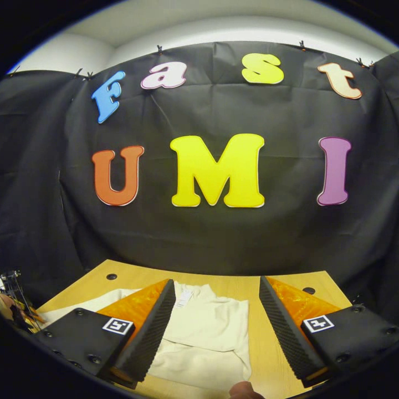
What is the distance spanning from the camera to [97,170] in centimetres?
81.6

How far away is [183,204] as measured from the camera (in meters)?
0.727

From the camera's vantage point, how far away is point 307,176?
1.931ft

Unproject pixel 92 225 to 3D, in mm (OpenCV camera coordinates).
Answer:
(-617, 162, 869)

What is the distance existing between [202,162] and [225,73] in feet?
1.735

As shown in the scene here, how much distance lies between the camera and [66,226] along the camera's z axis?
0.881 meters

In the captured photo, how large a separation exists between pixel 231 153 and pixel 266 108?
0.922 ft

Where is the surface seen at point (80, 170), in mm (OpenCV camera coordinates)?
(-684, -187, 829)

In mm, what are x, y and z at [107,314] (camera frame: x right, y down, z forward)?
(-62, 82, 79)

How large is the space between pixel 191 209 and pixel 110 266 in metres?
0.565

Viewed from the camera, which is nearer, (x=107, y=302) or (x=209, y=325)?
(x=209, y=325)

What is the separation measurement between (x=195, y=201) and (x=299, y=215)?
1.407 ft

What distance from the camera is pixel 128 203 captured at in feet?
2.597

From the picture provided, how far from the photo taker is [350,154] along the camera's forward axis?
514 mm

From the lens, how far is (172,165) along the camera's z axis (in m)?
0.719

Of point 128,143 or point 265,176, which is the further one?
point 128,143

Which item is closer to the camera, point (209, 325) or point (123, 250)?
point (209, 325)

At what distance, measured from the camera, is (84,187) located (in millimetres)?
842

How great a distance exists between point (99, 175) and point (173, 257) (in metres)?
0.600

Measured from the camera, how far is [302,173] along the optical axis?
59.3 centimetres

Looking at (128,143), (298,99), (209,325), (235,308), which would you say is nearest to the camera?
(209,325)

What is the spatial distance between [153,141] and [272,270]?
849mm

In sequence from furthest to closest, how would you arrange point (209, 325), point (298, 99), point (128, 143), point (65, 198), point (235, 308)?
point (65, 198), point (128, 143), point (298, 99), point (235, 308), point (209, 325)
